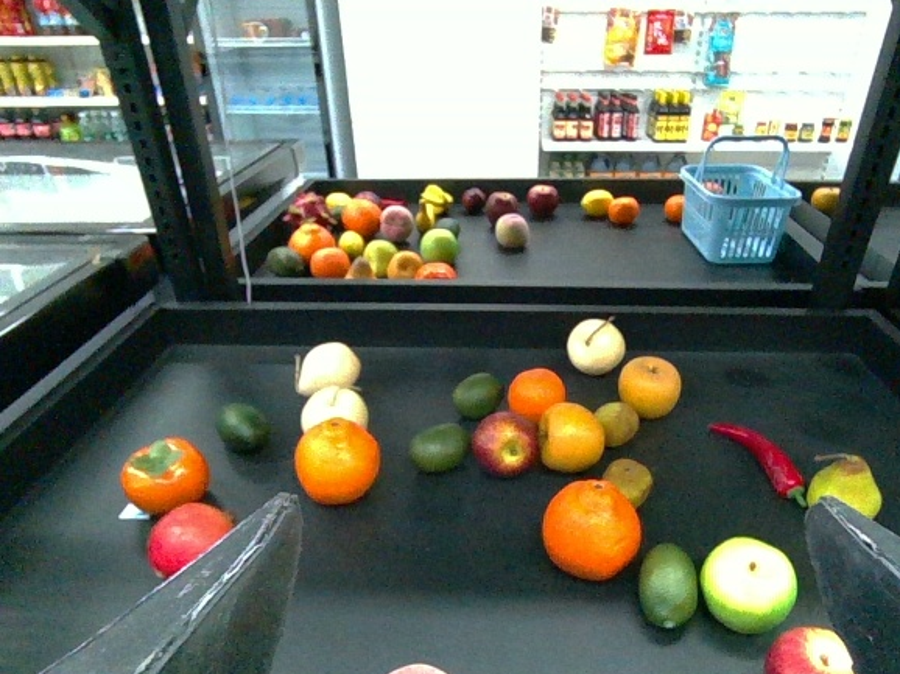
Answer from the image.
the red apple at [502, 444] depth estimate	73cm.
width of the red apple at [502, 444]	8cm.
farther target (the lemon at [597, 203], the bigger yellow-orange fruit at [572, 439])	The lemon.
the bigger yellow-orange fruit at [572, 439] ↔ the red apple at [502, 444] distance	8cm.
